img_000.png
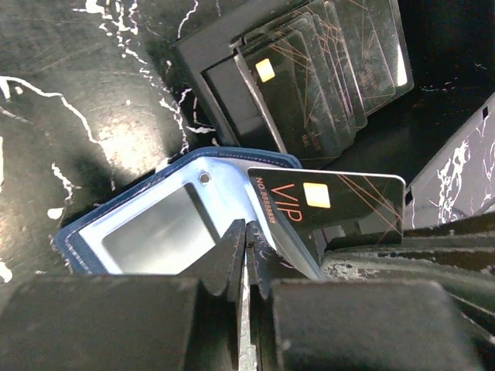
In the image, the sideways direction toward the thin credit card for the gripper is right.
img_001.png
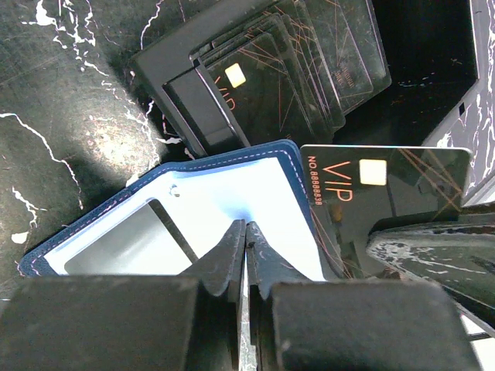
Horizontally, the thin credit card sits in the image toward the right.
